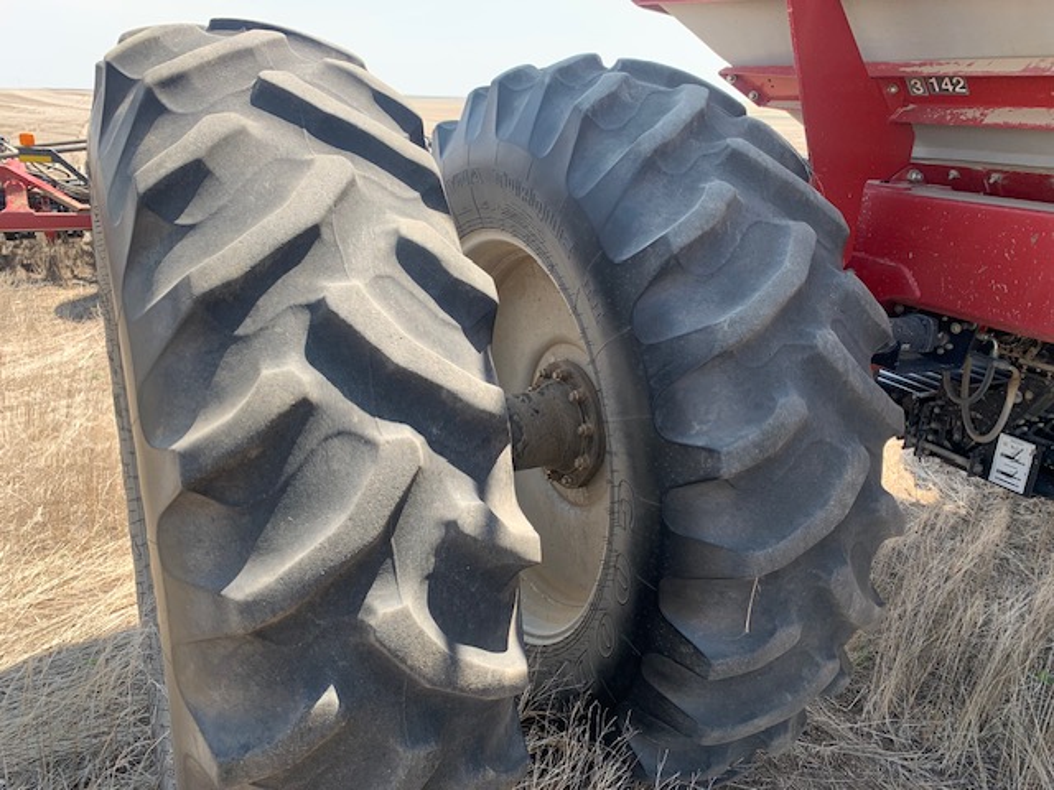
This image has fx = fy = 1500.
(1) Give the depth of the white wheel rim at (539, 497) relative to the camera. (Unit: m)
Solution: 4.618
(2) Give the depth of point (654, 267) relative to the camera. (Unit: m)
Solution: 3.442
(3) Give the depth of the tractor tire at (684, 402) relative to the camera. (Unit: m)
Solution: 3.399
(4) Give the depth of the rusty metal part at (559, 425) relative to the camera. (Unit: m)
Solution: 3.946
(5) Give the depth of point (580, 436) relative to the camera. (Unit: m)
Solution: 3.967
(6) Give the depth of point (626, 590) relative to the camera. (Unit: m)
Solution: 3.612
